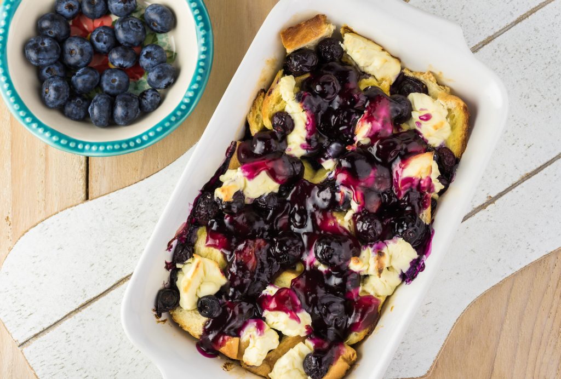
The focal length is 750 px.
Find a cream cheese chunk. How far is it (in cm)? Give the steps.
Location: (297, 117)
Endpoints: (287, 75), (300, 156)
Span in the image = sqrt((300 - 287)^2 + (156 - 75)^2) = 82 px
Actual span ≈ 3.9 cm
Distance from the camera = focal length * actual span / span in the image = 750 * 3.9 / 82 = 35.7 cm
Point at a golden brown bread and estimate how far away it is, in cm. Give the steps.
Location: (452, 109)
Endpoints: (427, 72), (465, 149)
Span in the image = sqrt((465 - 427)^2 + (149 - 72)^2) = 86 px
Actual span ≈ 4.2 cm
Distance from the camera = focal length * actual span / span in the image = 750 * 4.2 / 86 = 36.6 cm
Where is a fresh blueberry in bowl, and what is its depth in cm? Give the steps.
Location: (42, 50)
Endpoints: (24, 50), (60, 51)
Span in the image = sqrt((60 - 24)^2 + (51 - 50)^2) = 36 px
Actual span ≈ 1.9 cm
Distance from the camera = focal length * actual span / span in the image = 750 * 1.9 / 36 = 39.6 cm
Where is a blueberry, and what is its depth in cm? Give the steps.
Location: (335, 250)
Endpoints: (313, 249), (359, 252)
Span in the image = sqrt((359 - 313)^2 + (252 - 249)^2) = 46 px
Actual span ≈ 2.1 cm
Distance from the camera = focal length * actual span / span in the image = 750 * 2.1 / 46 = 34.2 cm
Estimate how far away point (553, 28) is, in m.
0.405
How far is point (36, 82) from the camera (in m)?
0.397
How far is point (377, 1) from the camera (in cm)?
35.5
